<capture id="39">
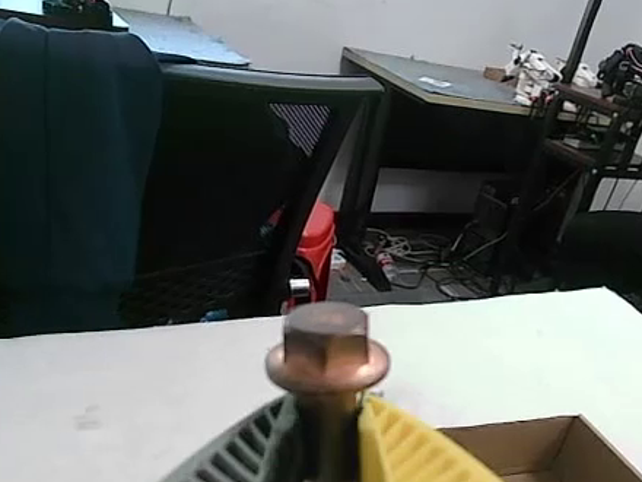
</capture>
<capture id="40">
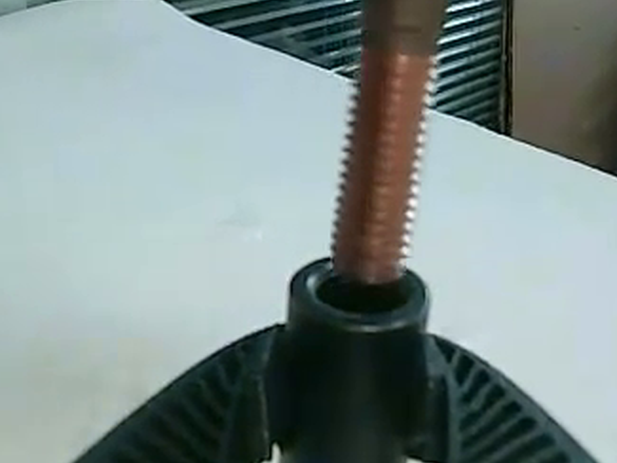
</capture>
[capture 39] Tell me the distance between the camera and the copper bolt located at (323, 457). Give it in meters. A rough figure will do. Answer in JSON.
{"value_m": 0.12}

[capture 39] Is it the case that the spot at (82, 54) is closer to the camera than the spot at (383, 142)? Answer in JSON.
{"value": true}

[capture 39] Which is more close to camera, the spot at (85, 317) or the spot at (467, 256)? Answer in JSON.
{"value": "spot at (85, 317)"}

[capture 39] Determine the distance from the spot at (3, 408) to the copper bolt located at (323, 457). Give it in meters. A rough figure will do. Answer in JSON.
{"value_m": 0.37}

